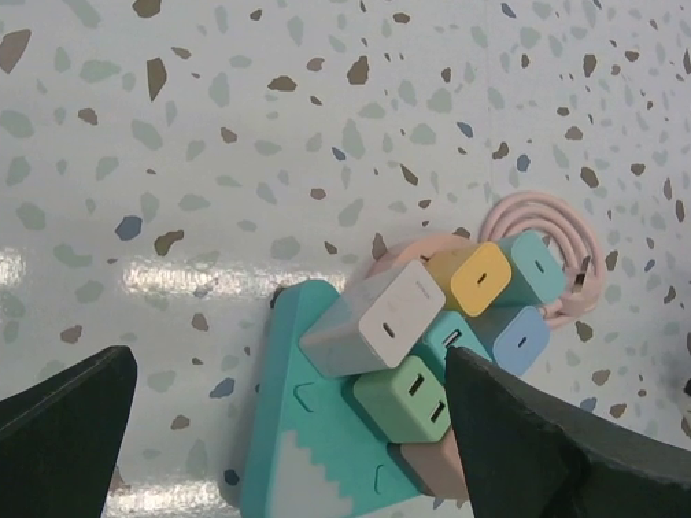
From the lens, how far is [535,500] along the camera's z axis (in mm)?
89

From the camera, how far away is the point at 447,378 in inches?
5.79

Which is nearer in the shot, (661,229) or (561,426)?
(561,426)

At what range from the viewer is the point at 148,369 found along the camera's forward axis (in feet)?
0.919

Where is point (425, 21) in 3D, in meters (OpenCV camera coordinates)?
(0.058, -0.175, 0.398)

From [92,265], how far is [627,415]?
0.406m

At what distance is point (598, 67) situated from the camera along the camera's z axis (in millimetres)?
474

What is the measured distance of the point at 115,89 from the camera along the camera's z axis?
11.58 inches

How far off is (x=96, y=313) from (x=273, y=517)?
0.137 m

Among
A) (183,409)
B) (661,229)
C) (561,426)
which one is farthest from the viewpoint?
(661,229)

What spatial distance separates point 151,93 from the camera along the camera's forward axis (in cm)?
30.2

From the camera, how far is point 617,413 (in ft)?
1.392

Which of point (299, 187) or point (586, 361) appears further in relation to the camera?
point (586, 361)

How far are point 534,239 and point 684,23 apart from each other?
385mm

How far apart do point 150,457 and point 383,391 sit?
0.129 m

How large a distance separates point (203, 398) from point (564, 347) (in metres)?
0.272

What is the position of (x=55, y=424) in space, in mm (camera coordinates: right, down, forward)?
(-56, 32, 100)

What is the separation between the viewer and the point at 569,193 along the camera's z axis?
0.437 metres

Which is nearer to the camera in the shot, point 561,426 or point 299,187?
point 561,426

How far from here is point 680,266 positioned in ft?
1.586

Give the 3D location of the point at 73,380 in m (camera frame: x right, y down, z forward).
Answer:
(-0.059, 0.026, 0.111)

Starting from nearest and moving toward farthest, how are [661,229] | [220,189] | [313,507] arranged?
[313,507] → [220,189] → [661,229]

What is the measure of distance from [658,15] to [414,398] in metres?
0.477
